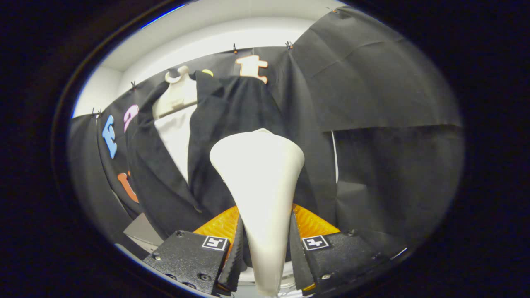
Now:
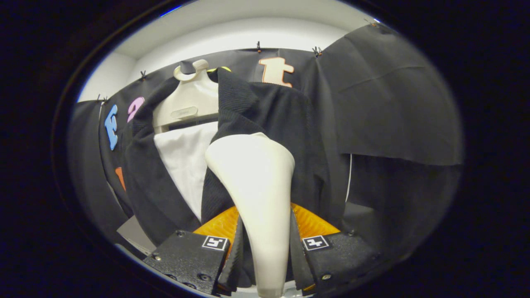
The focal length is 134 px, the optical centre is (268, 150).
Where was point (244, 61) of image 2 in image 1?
[223, 63]
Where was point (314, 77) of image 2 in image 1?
[287, 68]
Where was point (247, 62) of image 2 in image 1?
[226, 63]
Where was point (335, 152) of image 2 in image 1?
[317, 133]
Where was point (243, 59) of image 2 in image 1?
[222, 61]
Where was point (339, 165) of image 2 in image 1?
[323, 145]
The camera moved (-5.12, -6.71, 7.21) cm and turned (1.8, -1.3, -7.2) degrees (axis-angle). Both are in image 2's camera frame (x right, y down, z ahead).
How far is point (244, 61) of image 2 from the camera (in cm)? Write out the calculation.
Same point in image 1: (223, 63)
Lens distortion: too large to triangulate
Estimated depth ~ 49.3 cm
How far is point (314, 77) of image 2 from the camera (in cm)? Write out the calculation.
Same point in image 1: (287, 68)
Lens distortion: too large to triangulate
Estimated depth ~ 59.0 cm
